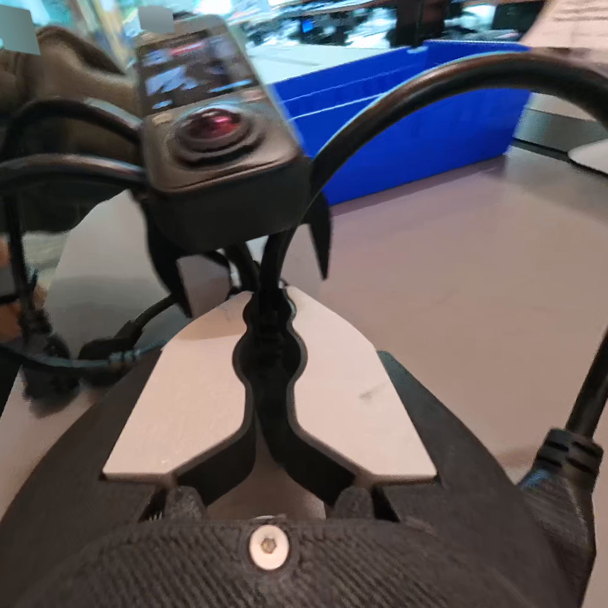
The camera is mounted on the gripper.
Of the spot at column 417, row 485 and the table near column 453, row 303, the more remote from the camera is the table near column 453, row 303.
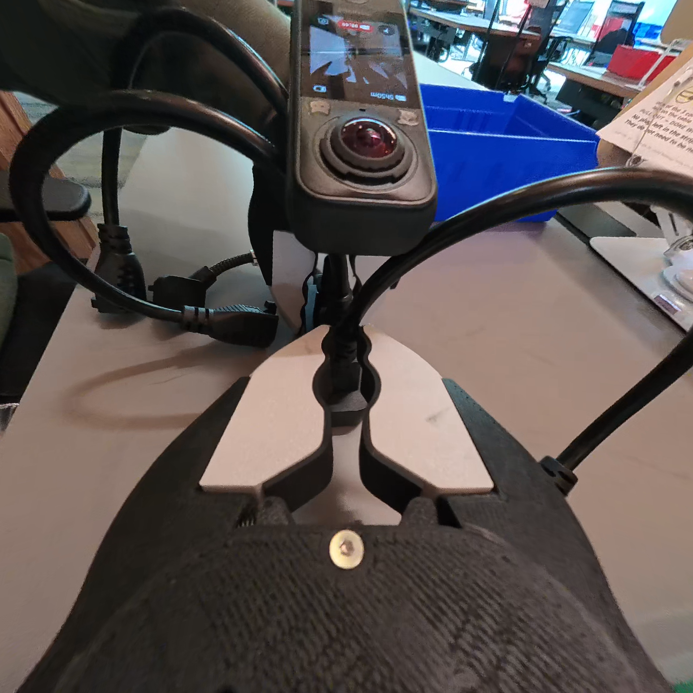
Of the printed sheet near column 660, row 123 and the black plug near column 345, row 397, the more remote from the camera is the printed sheet.
